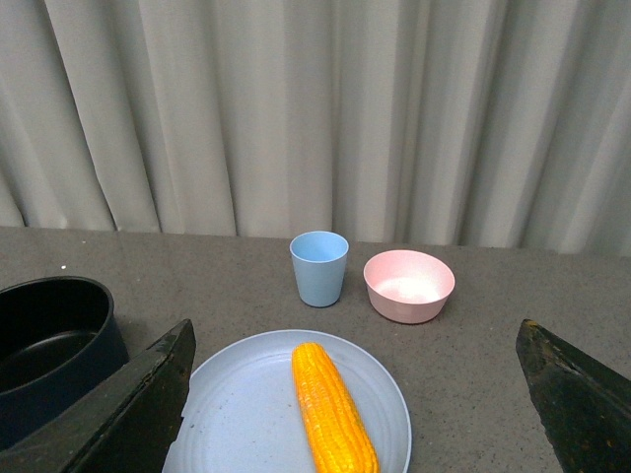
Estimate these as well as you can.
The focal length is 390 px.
[INFO] measured depth of the corn: 0.340 m
[INFO] gripper-frame up/down to the corn: 0.226 m down
